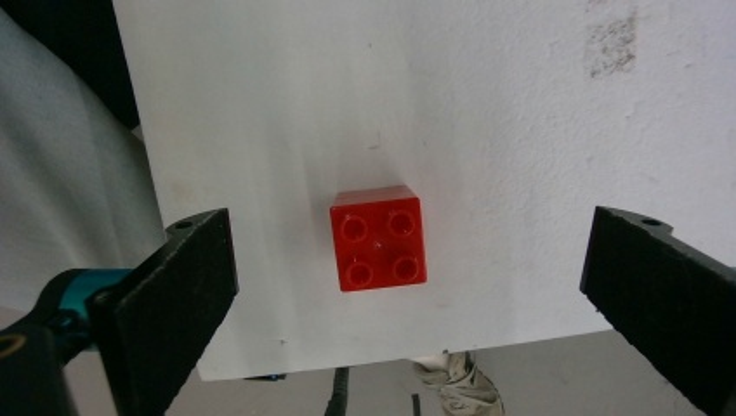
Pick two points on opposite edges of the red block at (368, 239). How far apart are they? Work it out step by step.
True span ~ 3.1 cm
Edges: (333, 243), (423, 233)
Apparent span = sqrt((423 - 333)**2 + (243 - 233)**2) = 91 px
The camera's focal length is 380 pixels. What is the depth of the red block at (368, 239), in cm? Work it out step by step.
Distance = focal length * true span / apparent span = 380 * 3.1 / 91 = 12.9 cm
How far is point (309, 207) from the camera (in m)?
0.17
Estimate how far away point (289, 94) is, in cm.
15.9
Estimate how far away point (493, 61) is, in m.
0.16
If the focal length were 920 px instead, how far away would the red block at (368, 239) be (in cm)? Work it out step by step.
Distance = focal length * true span / apparent span = 920 * 3.1 / 91 = 31.3 cm
